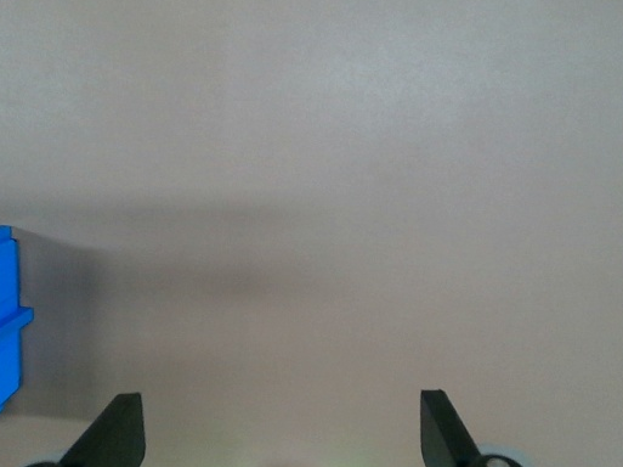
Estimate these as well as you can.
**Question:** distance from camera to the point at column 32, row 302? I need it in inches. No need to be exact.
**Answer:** 26in

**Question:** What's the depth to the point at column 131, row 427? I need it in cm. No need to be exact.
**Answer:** 14cm

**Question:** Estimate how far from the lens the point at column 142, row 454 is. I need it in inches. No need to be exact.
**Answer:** 6in

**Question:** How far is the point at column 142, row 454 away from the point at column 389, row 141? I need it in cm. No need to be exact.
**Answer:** 52cm

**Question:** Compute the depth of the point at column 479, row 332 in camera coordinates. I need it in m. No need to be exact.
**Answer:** 0.66m

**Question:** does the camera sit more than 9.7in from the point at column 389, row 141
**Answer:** Yes

